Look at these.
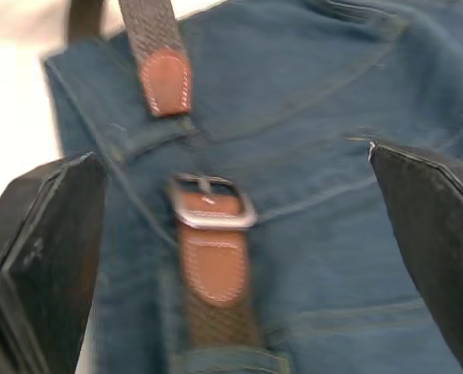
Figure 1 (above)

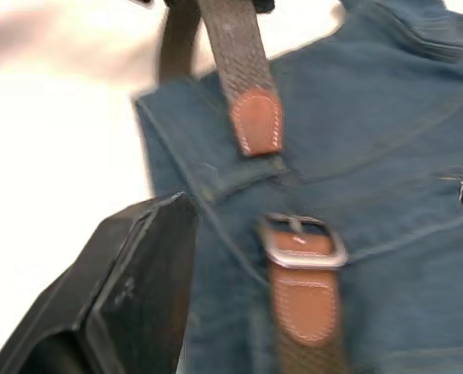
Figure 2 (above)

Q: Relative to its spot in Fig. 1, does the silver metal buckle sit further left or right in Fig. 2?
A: right
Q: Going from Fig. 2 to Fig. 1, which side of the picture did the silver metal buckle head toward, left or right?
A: left
